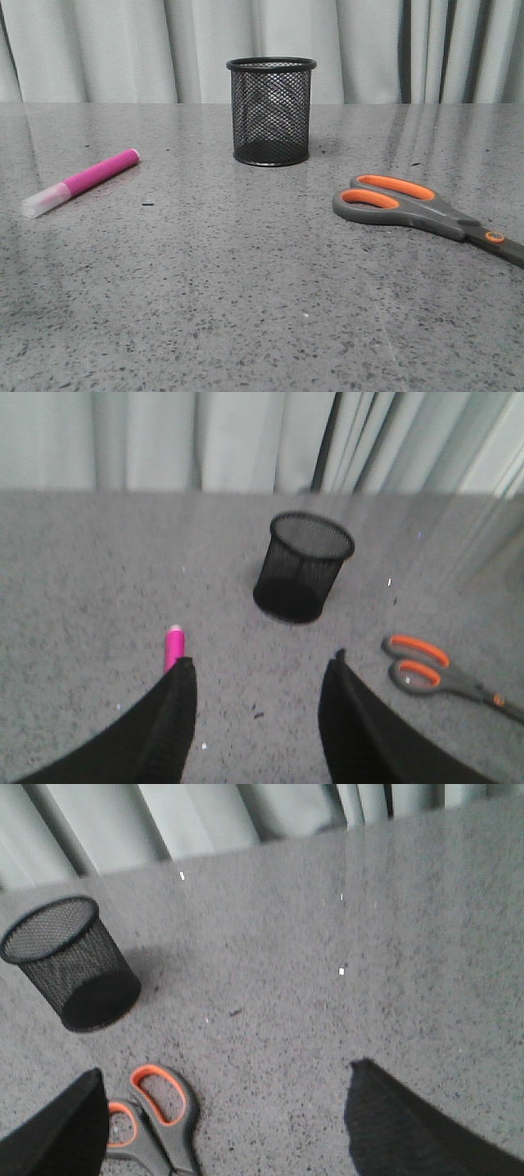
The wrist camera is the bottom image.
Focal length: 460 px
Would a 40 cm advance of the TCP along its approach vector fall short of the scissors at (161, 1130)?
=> no
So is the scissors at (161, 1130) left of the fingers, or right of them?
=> Left, I think.
